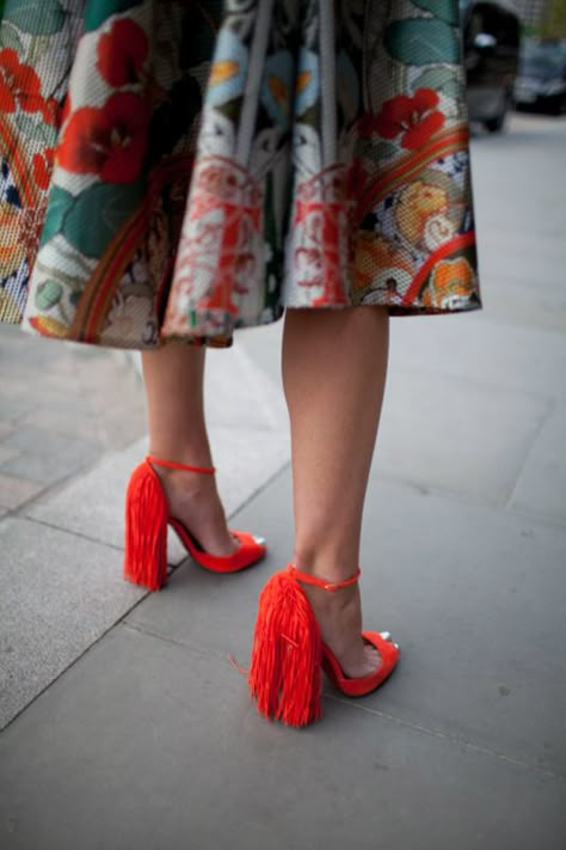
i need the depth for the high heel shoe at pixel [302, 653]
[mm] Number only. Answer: 1173
